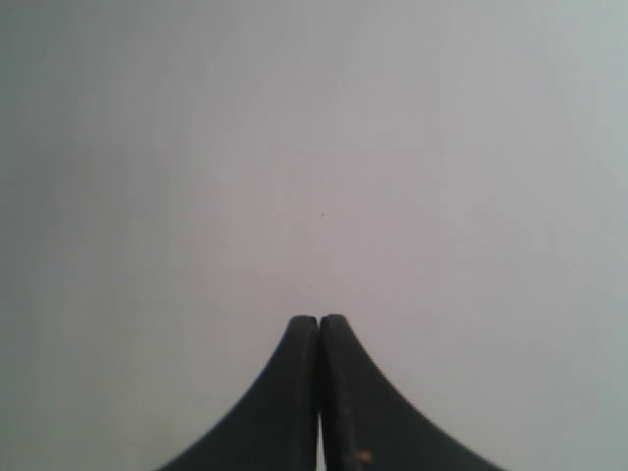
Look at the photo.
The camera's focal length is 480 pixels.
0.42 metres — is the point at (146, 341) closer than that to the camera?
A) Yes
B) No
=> B
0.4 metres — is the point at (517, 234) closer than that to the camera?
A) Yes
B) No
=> B
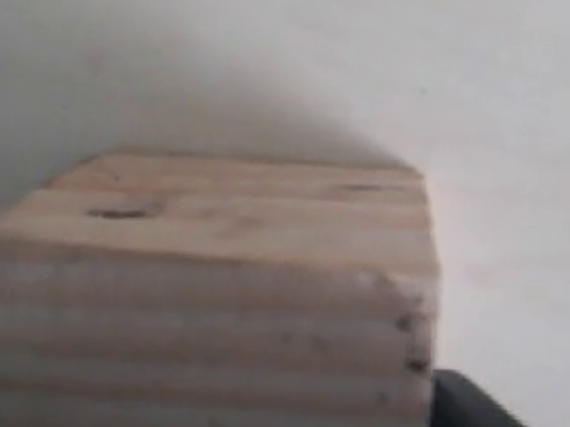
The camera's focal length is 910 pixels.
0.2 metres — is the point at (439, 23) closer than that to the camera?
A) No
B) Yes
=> B
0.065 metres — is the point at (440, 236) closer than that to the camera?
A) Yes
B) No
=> B
